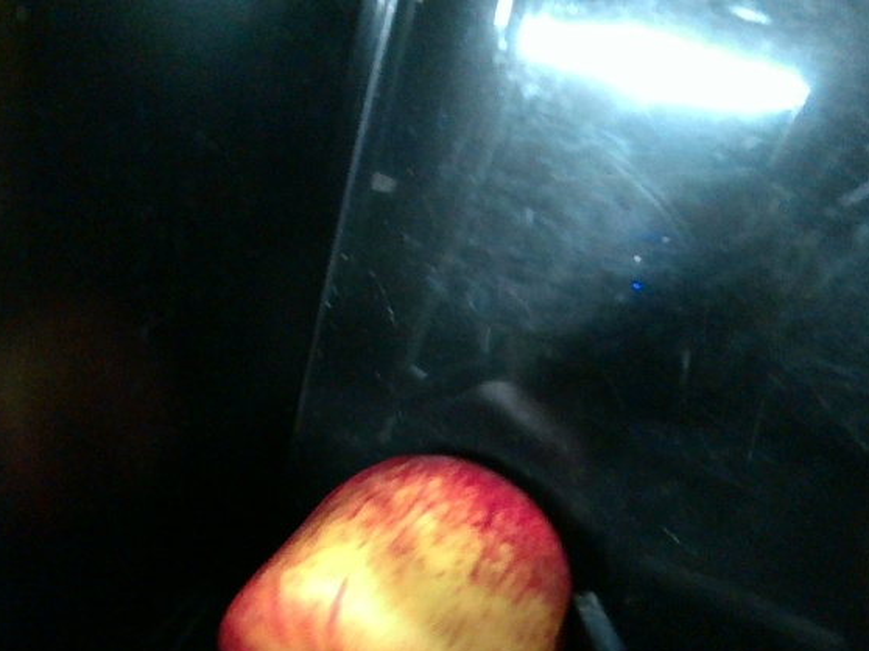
How far laterally do the gripper fingers have to travel to be aligned with the apple at (401, 626)?

right: 0.4 cm

